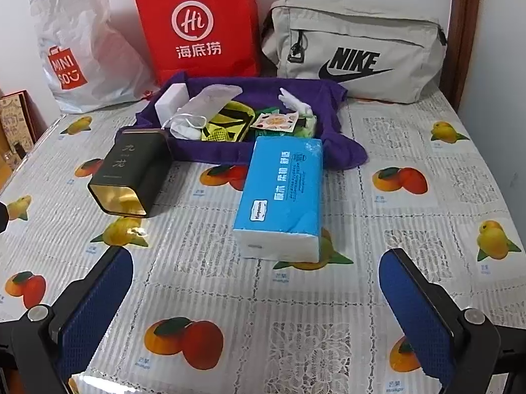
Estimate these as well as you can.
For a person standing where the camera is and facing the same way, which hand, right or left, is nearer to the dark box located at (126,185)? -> Left
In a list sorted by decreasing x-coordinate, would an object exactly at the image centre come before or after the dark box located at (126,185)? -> Before
